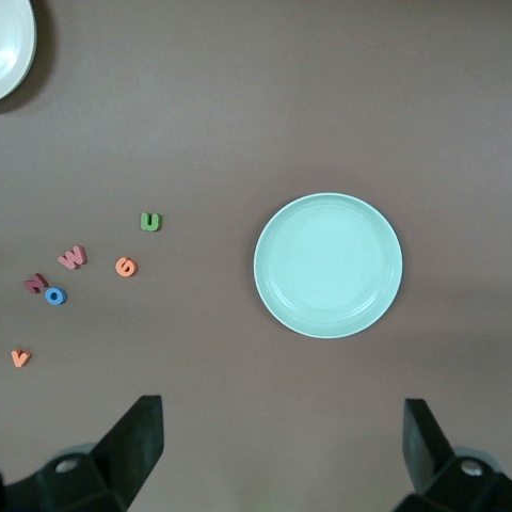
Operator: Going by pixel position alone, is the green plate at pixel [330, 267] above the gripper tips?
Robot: yes
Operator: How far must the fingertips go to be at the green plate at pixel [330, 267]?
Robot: 41.2 cm
